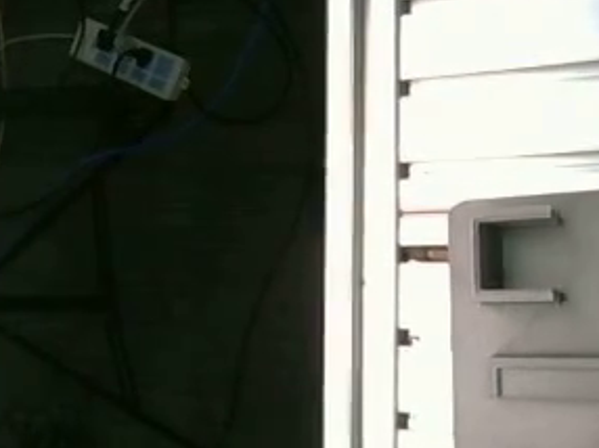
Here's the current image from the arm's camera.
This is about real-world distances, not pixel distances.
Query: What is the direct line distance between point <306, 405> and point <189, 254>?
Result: I get 0.31 m.
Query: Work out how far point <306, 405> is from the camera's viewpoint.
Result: The depth is 1.24 m.
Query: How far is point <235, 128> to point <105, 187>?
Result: The distance is about 0.26 m.
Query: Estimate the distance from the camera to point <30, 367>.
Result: Around 1.44 m.
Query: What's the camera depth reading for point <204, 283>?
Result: Somewhere near 1.32 m.
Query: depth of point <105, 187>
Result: I'd estimate 1.40 m.
